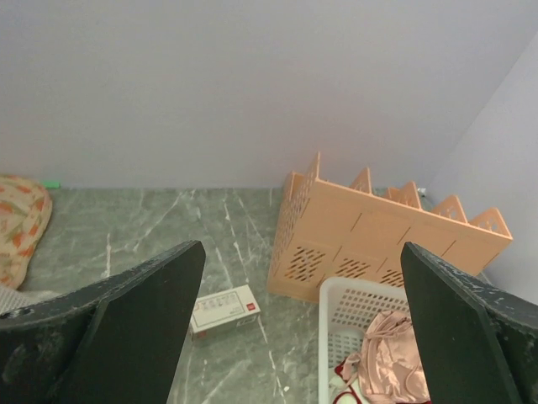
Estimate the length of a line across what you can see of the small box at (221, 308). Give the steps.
Real size ≈ 5.9 cm
Opposite edges: (217, 292), (227, 329)
Size in pixels = √((227 - 217)² + (329 - 292)²) = 38 px
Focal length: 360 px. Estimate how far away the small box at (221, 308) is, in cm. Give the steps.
Depth = focal length · real size / size in pixels = 360 · 5.9 / 38 = 55.9 cm
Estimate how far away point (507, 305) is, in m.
0.08
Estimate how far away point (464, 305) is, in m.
0.09
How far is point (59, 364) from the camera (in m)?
0.07
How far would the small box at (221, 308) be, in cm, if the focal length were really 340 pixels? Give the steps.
Depth = focal length · real size / size in pixels = 340 · 5.9 / 38 = 52.8 cm
